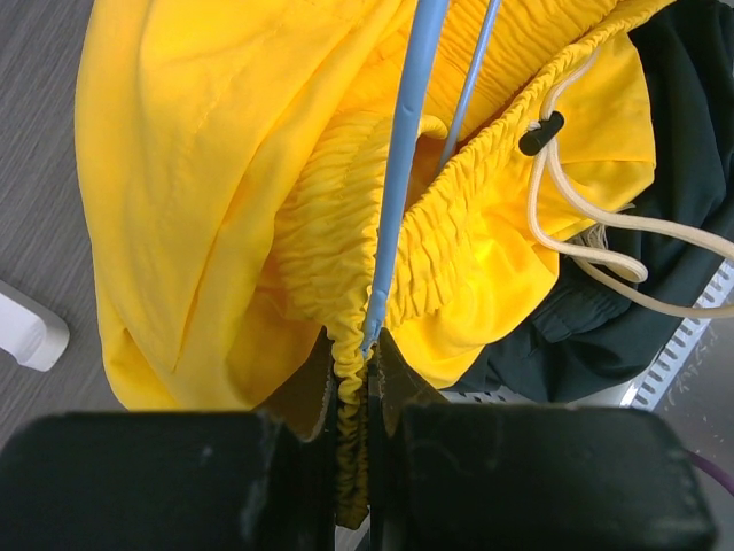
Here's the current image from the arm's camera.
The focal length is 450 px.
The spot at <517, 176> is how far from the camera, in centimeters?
18.5
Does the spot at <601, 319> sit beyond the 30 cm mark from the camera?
no
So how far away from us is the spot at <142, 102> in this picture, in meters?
0.131
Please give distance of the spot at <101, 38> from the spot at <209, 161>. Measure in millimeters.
57
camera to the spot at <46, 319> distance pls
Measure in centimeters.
28.6
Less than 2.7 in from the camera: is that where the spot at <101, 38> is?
no
